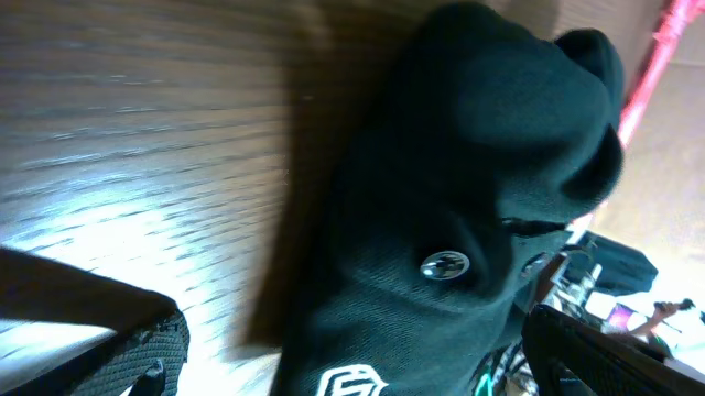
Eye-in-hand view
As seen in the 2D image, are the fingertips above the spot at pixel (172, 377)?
Yes.
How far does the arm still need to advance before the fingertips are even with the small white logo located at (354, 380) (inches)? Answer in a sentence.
Along where the gripper points, the separation between its tips and the small white logo located at (354, 380) is 0.3 in.
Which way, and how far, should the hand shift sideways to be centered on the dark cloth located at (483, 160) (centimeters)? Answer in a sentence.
In the left-right direction, the dark cloth located at (483, 160) is displaced from the claw by 3.8 cm right.
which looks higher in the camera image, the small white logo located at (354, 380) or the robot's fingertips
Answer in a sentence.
The robot's fingertips are higher in the camera image.
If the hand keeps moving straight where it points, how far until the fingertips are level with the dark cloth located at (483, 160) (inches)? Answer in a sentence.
The along-axis distance from the fingertips to the dark cloth located at (483, 160) works out to 1.1 in.
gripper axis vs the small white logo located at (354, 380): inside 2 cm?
no
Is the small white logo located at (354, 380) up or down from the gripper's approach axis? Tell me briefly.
Go down.
